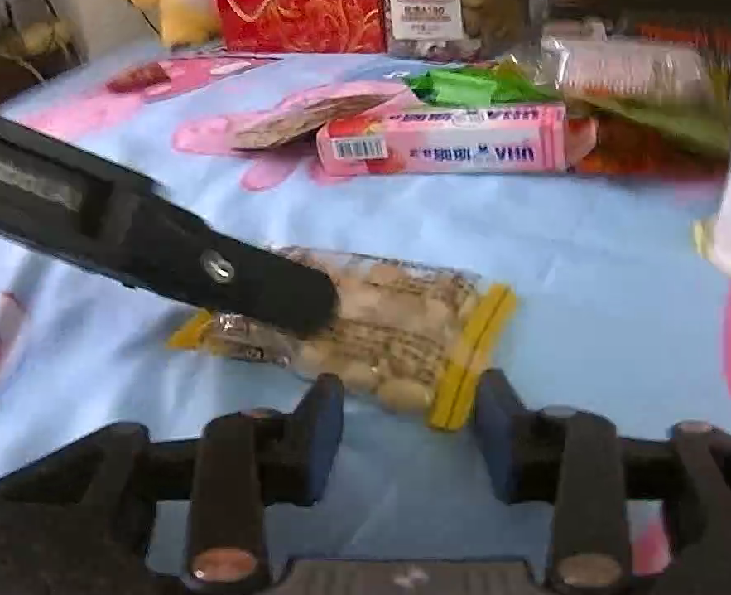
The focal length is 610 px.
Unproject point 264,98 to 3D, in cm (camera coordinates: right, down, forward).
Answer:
(-7.3, -14.0, 42.0)

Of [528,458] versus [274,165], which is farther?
[274,165]

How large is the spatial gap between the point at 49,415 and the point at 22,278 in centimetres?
10.5

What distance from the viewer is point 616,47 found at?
255 millimetres

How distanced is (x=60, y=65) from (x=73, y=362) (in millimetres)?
712

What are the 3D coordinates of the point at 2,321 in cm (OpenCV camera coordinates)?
(-15.6, 1.3, 23.2)

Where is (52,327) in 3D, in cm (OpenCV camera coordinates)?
(-12.7, 1.5, 22.8)

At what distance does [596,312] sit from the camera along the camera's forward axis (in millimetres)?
185

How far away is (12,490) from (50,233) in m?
0.047

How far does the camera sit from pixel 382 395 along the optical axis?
0.165 metres

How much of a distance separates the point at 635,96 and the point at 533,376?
0.497 feet

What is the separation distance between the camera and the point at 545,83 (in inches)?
10.76

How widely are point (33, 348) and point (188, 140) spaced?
7.64 inches

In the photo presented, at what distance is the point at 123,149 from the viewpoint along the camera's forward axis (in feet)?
1.244

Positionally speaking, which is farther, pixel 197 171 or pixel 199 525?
pixel 197 171

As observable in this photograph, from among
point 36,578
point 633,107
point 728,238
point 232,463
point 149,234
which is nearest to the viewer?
point 36,578

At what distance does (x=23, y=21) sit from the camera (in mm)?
711

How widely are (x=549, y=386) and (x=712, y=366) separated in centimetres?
4.9

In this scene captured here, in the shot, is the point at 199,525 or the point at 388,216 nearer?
the point at 199,525

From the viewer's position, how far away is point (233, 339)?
192 mm

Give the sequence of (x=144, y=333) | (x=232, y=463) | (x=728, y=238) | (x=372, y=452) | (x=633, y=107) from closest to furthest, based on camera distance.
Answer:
(x=232, y=463) → (x=372, y=452) → (x=728, y=238) → (x=144, y=333) → (x=633, y=107)

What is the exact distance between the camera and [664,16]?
27.1 centimetres

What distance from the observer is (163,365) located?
7.84 inches
